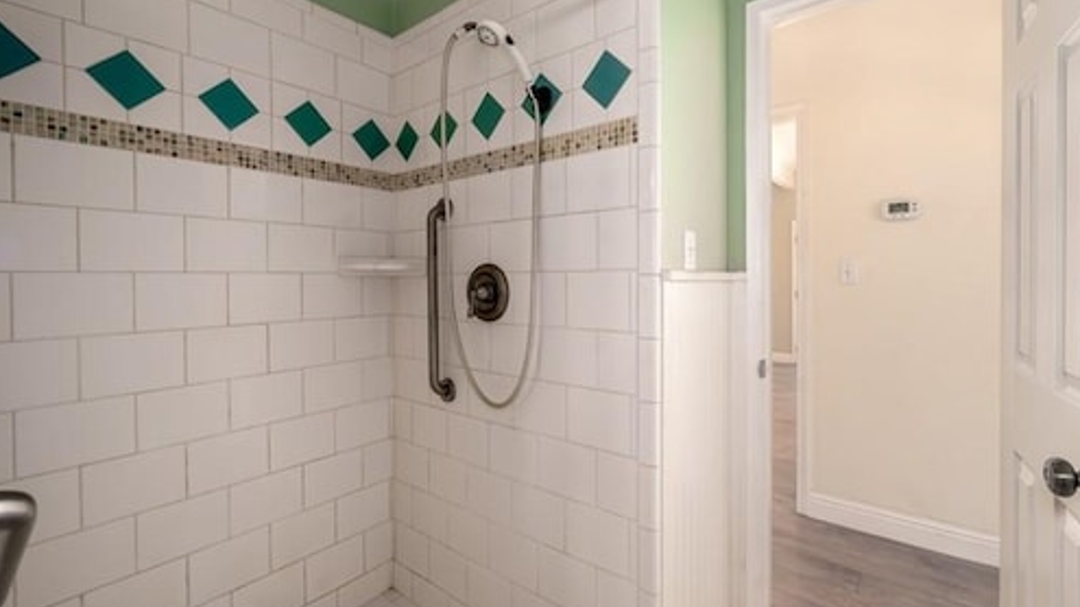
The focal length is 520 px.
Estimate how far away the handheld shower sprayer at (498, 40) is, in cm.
133.1
